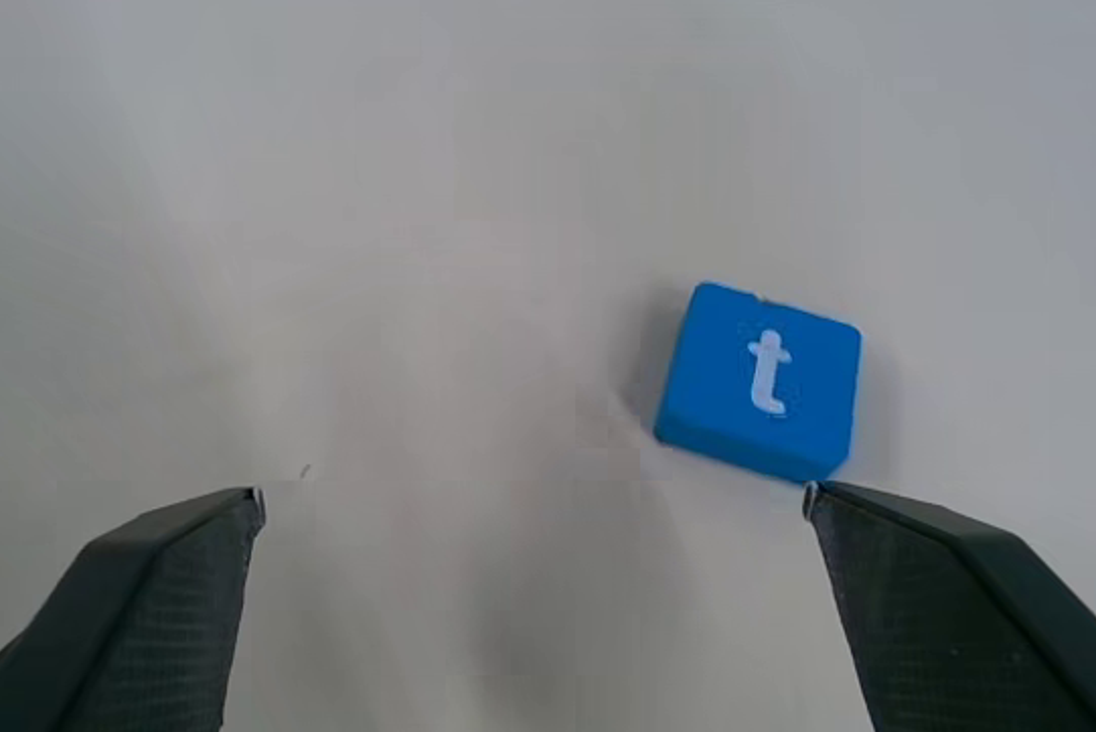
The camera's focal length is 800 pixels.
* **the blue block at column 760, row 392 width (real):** 3 centimeters
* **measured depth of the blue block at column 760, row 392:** 14 centimeters
